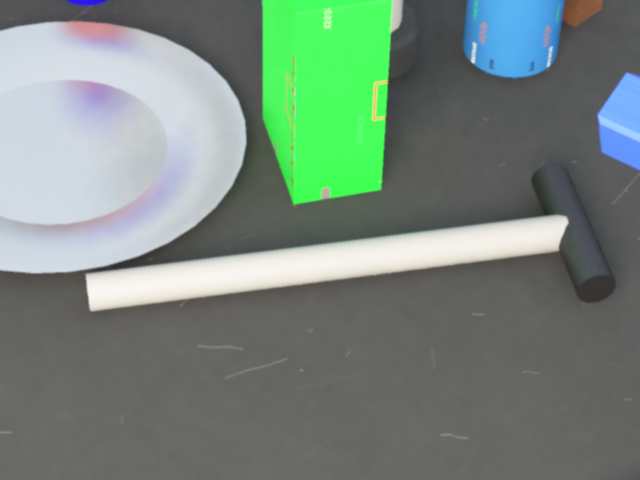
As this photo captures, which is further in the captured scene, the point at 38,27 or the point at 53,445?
the point at 38,27

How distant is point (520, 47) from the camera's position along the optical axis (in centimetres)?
130.3

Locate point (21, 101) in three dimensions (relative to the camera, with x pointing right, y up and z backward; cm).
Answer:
(-22.0, 10.2, -129.5)

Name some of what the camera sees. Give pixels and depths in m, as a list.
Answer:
- hammer [380, 256]: 1.165 m

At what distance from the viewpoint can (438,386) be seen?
111.5cm

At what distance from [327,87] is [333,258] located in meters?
0.113

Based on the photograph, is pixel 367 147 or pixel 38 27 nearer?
pixel 367 147

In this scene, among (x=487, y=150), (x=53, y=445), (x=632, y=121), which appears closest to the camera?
(x=632, y=121)

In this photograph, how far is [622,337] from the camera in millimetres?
1147

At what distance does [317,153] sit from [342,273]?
0.091 meters

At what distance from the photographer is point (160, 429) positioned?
3.562ft

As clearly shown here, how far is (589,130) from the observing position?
129.1cm

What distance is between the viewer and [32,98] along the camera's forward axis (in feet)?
4.258

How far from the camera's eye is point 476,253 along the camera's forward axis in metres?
1.177

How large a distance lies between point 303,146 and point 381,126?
5.5cm

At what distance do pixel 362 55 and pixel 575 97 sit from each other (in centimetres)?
23.5

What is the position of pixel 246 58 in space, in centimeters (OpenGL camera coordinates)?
(-5.6, 13.9, -134.2)

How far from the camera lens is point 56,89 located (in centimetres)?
130.6
